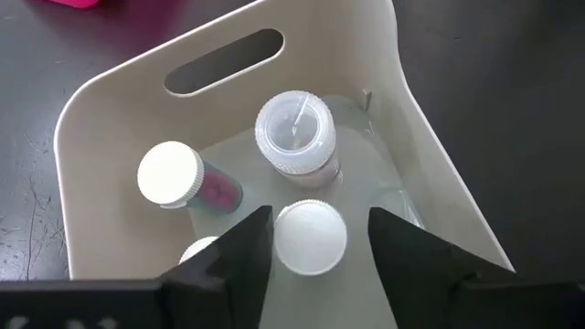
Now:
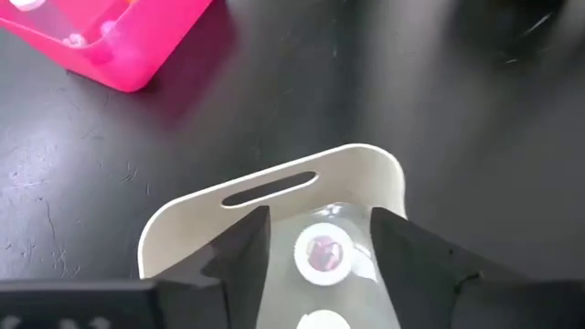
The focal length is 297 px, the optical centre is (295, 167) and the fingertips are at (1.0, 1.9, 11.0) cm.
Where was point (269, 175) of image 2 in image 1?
[213, 31]
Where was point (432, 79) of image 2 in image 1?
out of view
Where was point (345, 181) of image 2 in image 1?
[327, 53]
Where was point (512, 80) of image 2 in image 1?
out of view
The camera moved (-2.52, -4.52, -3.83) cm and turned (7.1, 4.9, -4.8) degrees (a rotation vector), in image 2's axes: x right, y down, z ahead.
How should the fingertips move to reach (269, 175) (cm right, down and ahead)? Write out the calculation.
Same point in image 1: (213, 31)
Lens distortion: small
With the camera's turn undone = (213, 31) rotated by (-7.1, -4.9, 4.8) degrees = (200, 63)
Disparity in y = 63 − 175 = -112 px
Pixels from centre = 63 − 167 = -104 px
Depth = (focal length × move down − pixels from centre × move ahead) / disparity = (297 × (-4.52) − (-104) × (-3.83)) / (-112) = (-1342.44 − 398.32) / (-112) = -1740.76 / (-112) = 15.5 cm
Right of the camera = (x − centre x) × depth / focal length = (269 − 295) × 15.5 / 297 = -1.4 cm
Down from the camera = (y − centre y) × depth / focal length = (175 − 167) × 15.5 / 297 = 0.4 cm
From the fingertips = (right, down, depth) − fingertips = (-1.4, 0.4, 15.5) − (1.0, 1.9, 11.0) = (-2.4, -1.5, 4.5) cm
Between the fingers? no
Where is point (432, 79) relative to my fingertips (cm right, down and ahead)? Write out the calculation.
Same point in image 1: out of view, so can't triangulate
Estimated depth ≈ 26.9 cm
Right of the camera ≈ 12.6 cm
Down from the camera ≈ -8.0 cm
From the fingertips = (right, down, depth) − fingertips = (12.6, -8.0, 26.9) − (1.0, 1.9, 11.0) = (11.6, -9.9, 15.9) cm
Between the fingers? no
